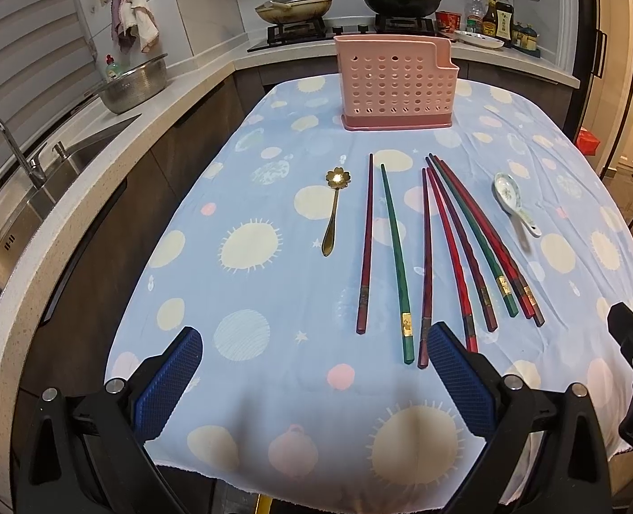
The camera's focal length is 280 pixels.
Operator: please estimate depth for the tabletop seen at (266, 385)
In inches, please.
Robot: 7.3
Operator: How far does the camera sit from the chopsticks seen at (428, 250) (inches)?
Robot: 9.4
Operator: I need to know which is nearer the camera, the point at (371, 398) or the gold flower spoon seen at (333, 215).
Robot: point at (371, 398)
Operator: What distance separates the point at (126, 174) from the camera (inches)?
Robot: 15.3
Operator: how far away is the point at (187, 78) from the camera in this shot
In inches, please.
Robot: 26.1
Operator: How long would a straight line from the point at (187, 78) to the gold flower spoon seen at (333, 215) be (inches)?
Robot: 30.2
